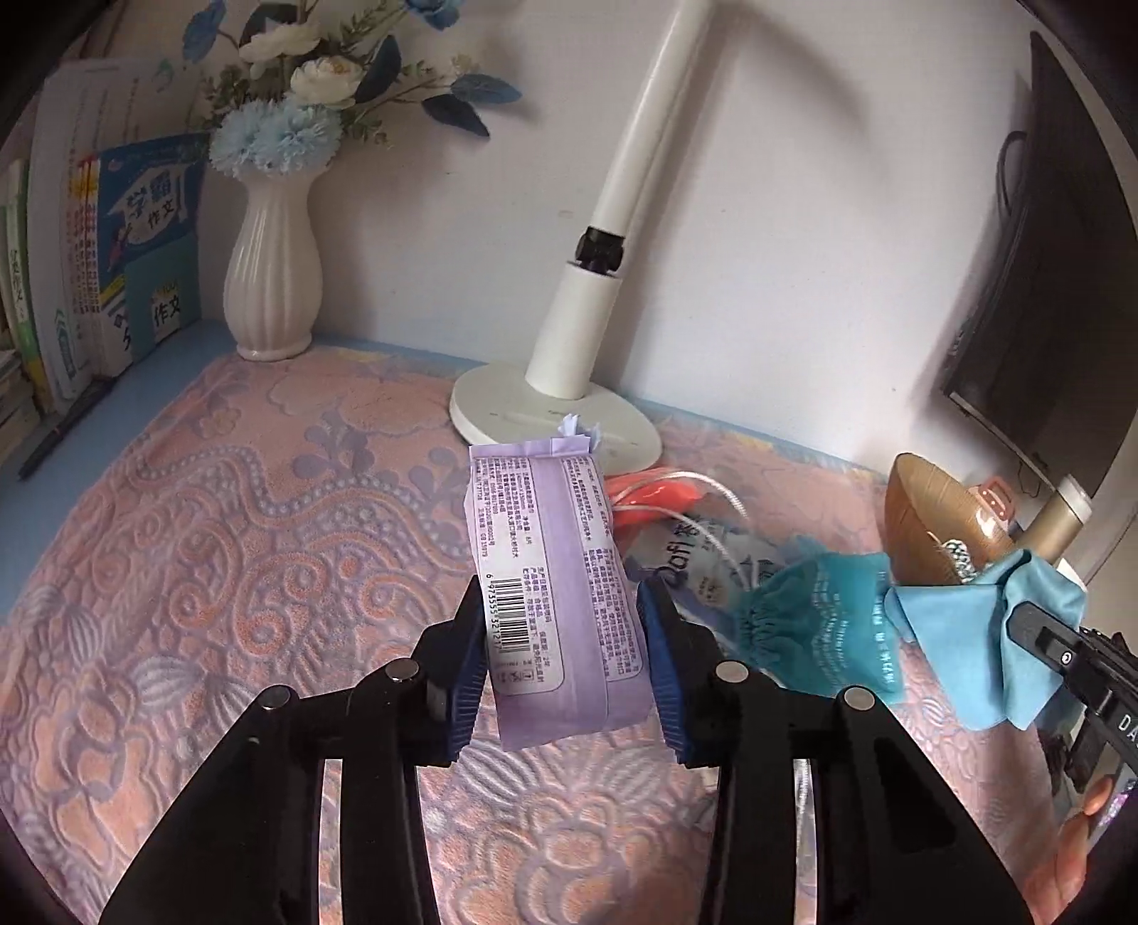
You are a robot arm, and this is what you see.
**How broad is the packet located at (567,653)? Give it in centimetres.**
3.7

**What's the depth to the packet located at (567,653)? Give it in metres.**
0.100

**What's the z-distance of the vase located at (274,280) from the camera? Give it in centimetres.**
25.6

